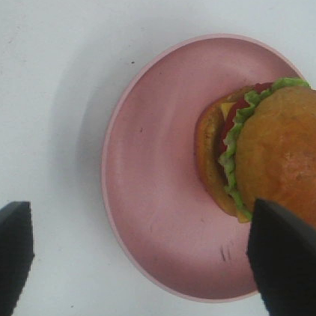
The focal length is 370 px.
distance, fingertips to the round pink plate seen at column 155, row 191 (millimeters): 174
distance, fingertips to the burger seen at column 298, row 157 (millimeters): 148
